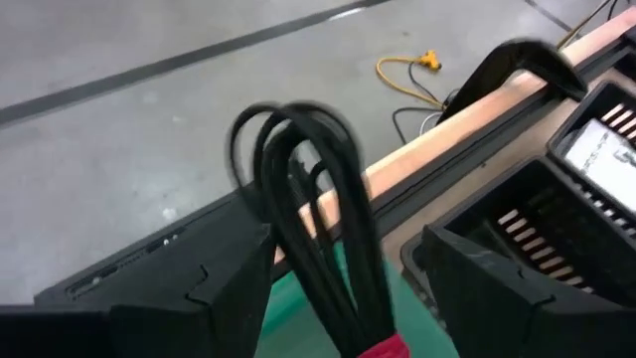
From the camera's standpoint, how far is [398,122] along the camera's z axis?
133.1cm

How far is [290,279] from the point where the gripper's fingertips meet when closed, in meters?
0.064

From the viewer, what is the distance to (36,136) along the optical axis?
1.086m

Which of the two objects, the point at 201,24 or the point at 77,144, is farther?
the point at 201,24

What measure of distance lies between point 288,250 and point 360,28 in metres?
1.785

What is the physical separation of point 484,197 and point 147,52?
1.569m

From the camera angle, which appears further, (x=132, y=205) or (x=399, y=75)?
(x=399, y=75)

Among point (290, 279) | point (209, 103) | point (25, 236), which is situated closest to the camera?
point (290, 279)

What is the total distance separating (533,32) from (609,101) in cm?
219.1

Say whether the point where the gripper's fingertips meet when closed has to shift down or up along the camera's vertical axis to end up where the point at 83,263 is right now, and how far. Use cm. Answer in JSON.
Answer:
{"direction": "down", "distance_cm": 21.0}

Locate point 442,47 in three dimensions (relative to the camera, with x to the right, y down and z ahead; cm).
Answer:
(64.6, -71.4, 169.4)

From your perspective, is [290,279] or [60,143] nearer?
[290,279]

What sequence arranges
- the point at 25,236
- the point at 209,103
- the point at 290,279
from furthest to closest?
the point at 209,103
the point at 25,236
the point at 290,279

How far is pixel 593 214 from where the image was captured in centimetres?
16.7

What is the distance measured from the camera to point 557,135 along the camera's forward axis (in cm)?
19.0

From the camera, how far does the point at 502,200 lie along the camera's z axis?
0.642 ft

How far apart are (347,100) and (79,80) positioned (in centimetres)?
105.7

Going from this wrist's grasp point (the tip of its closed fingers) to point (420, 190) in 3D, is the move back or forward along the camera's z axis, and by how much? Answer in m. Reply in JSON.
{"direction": "forward", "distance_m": 0.088}

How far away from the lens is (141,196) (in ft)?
3.392

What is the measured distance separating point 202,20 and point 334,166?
173.9cm

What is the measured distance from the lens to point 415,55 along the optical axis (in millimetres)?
1616

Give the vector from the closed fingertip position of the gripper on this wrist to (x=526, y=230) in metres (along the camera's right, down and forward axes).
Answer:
(0.117, 0.011, 0.088)

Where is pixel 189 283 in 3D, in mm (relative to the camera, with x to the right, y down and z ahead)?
(-26, 20, 64)

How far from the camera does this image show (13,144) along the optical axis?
105.7 cm

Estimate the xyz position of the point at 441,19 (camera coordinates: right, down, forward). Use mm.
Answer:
(702, -944, 1853)

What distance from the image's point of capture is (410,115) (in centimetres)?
136.6

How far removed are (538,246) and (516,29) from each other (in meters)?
2.244
